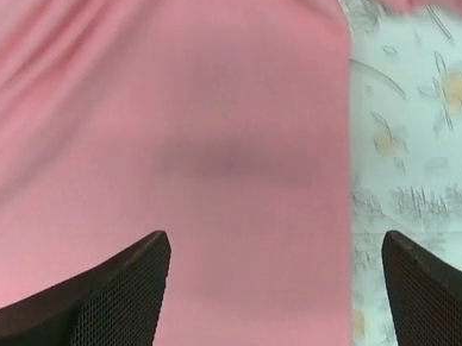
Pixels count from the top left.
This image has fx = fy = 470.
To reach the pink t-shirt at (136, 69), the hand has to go left.
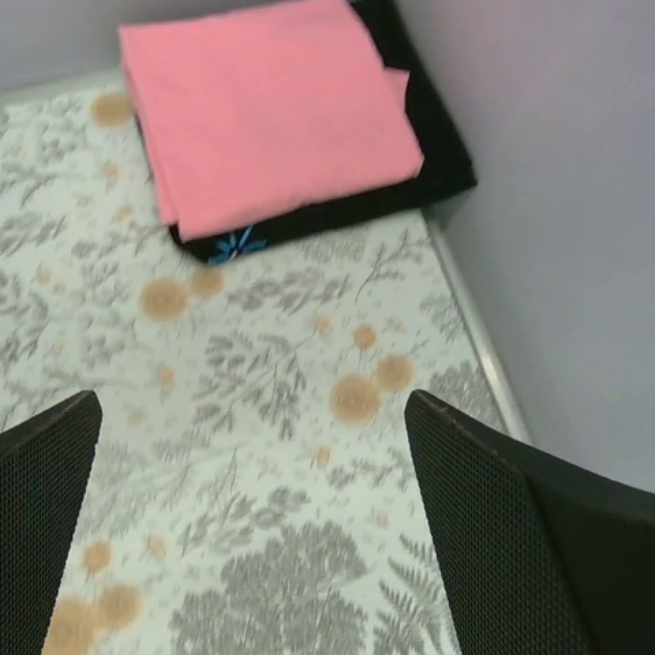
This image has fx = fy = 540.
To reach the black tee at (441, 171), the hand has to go right.
